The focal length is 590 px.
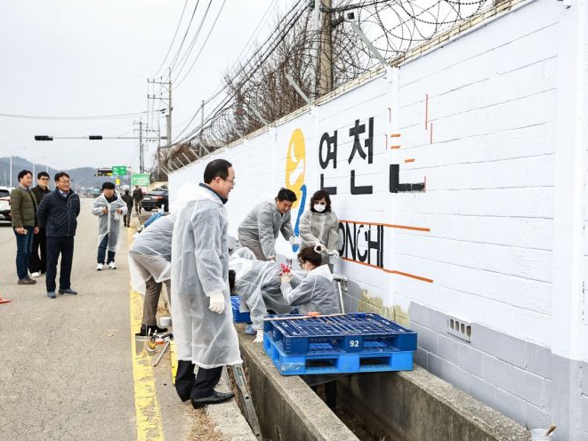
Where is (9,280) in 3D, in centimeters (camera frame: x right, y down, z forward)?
(-526, 111, 1092)

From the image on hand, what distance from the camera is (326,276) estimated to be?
5.91 metres

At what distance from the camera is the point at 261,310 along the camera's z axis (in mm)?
5948

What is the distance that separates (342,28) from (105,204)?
6261 millimetres

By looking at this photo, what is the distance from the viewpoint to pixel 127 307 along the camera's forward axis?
8.73 m

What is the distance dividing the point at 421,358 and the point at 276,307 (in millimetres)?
1778

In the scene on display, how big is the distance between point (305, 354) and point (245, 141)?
8.80 m

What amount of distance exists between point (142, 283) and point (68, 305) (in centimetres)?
284

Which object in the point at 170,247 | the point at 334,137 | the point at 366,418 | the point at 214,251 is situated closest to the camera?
the point at 214,251

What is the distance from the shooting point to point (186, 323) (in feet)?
15.1

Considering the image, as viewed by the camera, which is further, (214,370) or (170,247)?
(170,247)

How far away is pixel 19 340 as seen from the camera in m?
6.67

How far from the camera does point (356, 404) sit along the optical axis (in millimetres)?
5558

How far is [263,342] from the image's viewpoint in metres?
5.46

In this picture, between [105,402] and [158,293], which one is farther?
[158,293]

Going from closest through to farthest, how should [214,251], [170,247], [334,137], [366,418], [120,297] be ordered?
1. [214,251]
2. [366,418]
3. [170,247]
4. [334,137]
5. [120,297]

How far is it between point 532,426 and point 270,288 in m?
3.12

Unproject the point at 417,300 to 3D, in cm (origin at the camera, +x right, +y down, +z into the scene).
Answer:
(109, 71, 520)

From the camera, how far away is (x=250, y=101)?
11647 mm

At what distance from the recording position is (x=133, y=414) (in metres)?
4.57

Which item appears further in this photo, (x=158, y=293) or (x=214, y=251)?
(x=158, y=293)

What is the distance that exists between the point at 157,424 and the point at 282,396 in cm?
94

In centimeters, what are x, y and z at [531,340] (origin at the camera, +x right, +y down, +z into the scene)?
(150, 76, 371)
